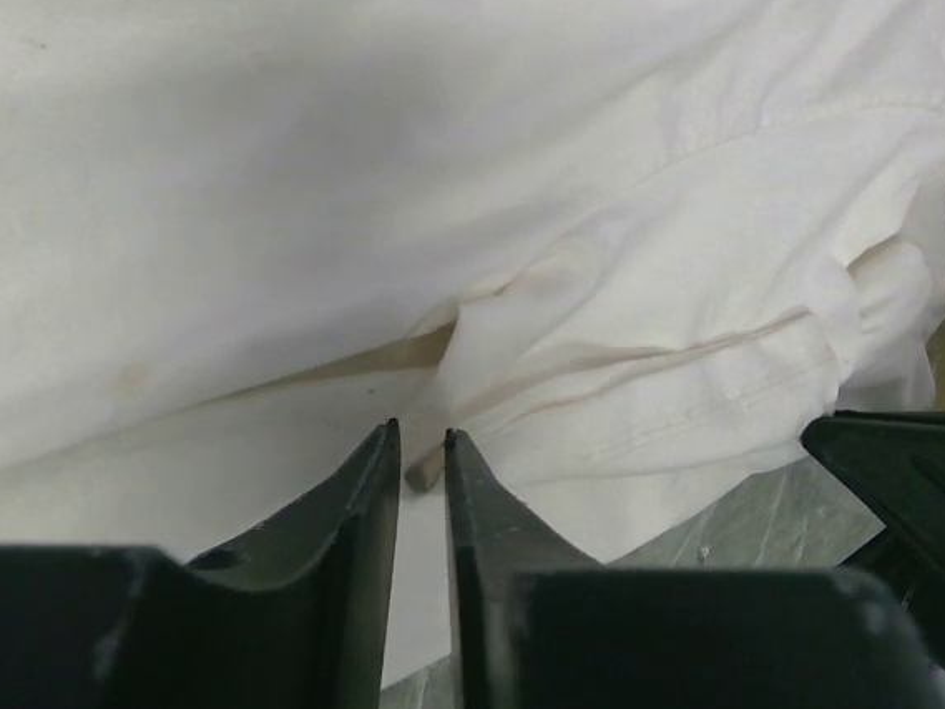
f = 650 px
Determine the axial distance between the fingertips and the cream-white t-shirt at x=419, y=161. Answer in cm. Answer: 5.7 cm from the fingertips.
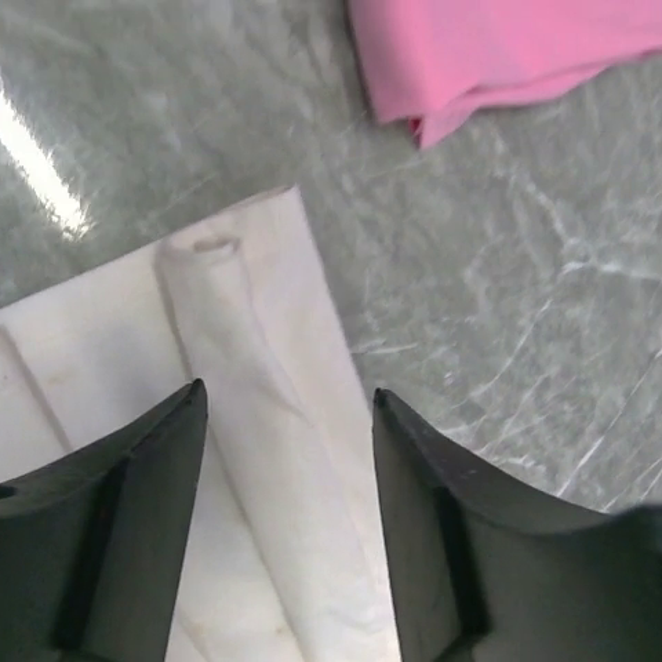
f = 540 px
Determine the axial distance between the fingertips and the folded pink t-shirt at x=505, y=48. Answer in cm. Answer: 17.1 cm from the fingertips.
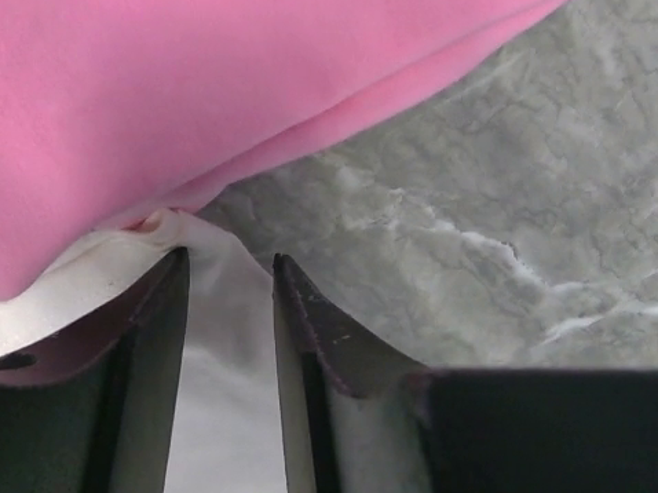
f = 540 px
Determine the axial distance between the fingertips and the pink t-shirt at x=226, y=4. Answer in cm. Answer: 1.8 cm from the fingertips.
